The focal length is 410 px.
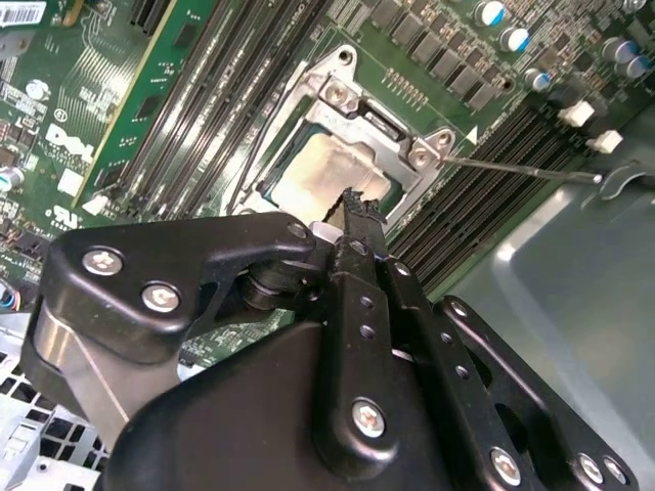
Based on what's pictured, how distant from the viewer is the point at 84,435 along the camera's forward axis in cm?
19.9

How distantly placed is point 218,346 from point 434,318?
172mm

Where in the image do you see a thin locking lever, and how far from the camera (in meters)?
(522, 169), 0.187 meters

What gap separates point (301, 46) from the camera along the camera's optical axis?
6.17 inches

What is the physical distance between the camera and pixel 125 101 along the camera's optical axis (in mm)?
133

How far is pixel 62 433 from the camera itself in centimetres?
19.6

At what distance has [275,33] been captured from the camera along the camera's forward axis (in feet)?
0.503

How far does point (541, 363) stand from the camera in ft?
0.524

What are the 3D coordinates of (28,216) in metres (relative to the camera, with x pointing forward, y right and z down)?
(0.191, -0.142, -0.013)

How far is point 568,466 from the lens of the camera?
78mm

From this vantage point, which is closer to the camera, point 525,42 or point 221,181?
point 525,42

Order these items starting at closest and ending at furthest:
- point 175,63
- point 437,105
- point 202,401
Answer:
point 202,401 < point 175,63 < point 437,105

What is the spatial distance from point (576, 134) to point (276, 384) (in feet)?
0.545

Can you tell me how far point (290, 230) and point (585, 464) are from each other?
0.278 feet

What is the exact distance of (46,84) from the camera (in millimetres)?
161

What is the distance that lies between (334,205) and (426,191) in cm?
5.0

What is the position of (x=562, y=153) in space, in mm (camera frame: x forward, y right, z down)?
(182, 107, -41)
